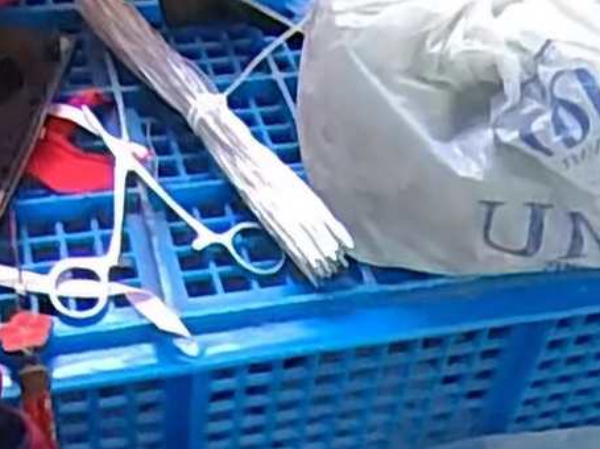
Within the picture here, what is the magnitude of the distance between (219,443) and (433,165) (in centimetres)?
18.2

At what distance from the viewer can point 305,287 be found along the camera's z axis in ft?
1.519

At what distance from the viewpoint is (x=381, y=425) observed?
53.4 centimetres

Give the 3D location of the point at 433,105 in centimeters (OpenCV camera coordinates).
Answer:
(5.9, -5.3, 45.5)

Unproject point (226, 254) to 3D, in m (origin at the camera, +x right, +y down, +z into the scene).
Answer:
(-0.035, 0.015, 0.479)

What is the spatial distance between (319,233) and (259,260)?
0.032 meters

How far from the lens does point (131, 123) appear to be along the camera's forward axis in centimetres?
55.3

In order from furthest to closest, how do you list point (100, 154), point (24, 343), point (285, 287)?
1. point (100, 154)
2. point (285, 287)
3. point (24, 343)

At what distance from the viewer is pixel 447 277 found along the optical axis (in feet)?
1.548

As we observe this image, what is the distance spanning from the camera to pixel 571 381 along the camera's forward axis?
55.6 centimetres

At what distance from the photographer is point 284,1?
64.9cm

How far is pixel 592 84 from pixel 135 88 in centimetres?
25.4

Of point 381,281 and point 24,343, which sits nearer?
point 24,343

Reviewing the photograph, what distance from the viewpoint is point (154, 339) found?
43.5 cm

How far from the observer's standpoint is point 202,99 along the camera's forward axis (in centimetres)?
52.8

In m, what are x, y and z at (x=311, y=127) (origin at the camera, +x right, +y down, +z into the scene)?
(0.005, -0.045, 0.468)

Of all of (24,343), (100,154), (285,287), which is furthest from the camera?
(100,154)

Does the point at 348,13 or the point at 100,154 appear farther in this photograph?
the point at 100,154

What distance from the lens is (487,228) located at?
17.77 inches

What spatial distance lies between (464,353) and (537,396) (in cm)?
7.6

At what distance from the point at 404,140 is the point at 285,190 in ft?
0.226

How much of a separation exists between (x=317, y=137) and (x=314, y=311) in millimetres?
80

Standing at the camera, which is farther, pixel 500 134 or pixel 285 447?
pixel 285 447
